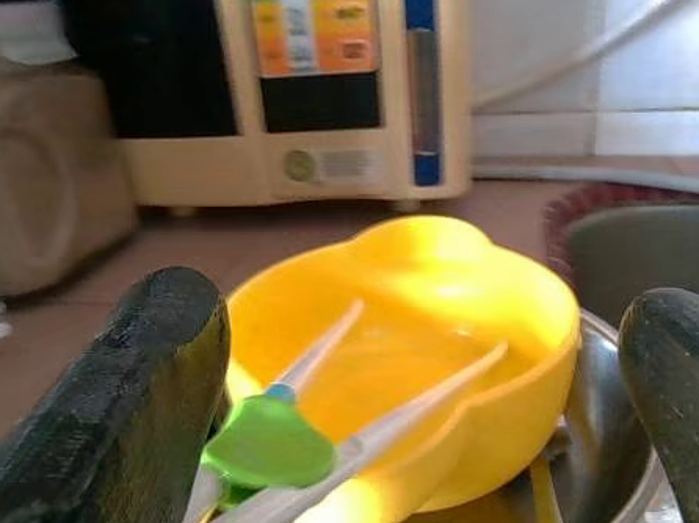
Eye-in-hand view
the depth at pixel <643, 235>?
16.8 inches.
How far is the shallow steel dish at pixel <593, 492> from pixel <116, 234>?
12.2 inches.
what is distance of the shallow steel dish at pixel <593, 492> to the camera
6.5 inches.
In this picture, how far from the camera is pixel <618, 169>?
17.3 inches.
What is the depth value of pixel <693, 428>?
3.0 inches.
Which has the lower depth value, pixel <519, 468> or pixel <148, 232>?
Pixel <519, 468>.
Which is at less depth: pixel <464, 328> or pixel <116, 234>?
Pixel <464, 328>.
